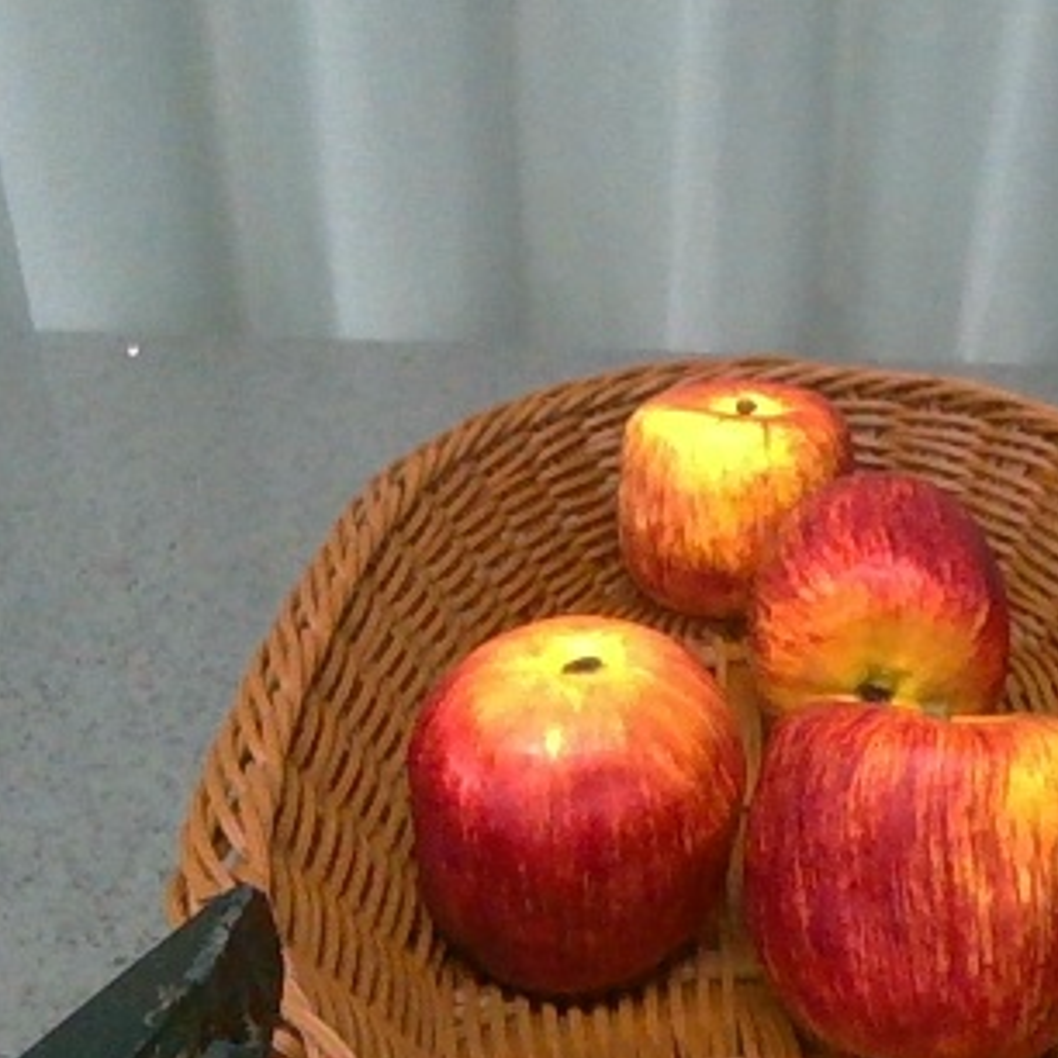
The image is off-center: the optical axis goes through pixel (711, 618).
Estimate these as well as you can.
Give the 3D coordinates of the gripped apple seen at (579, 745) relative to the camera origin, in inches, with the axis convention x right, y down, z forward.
-1.0, 0.9, 10.1

